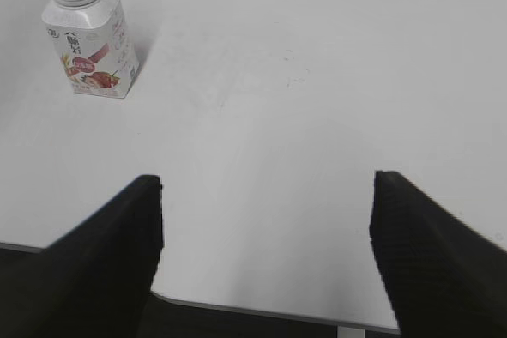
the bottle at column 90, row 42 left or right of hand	Left.
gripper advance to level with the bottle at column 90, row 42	272 millimeters.
